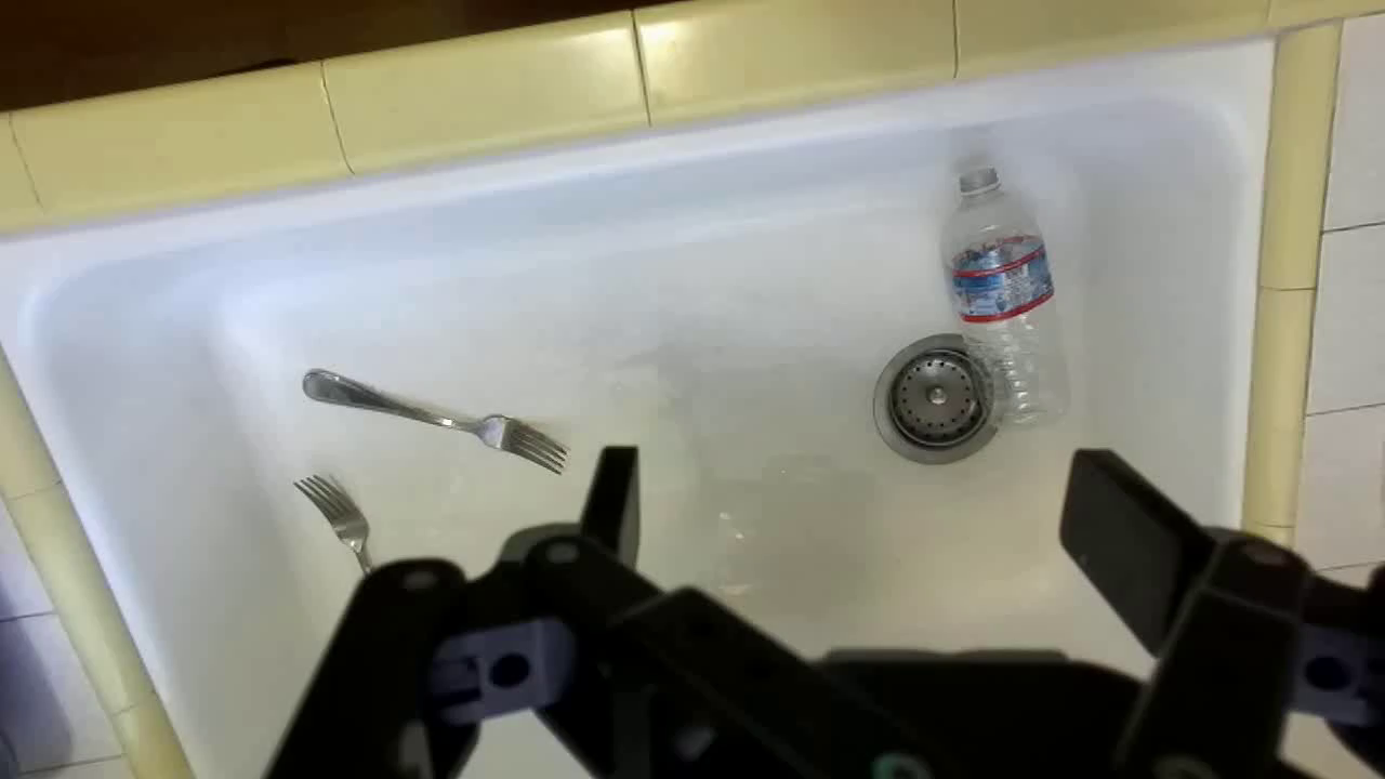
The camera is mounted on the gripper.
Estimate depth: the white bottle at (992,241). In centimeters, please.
The depth is 57.1 cm.

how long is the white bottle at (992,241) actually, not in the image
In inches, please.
Estimated 8.1 in.

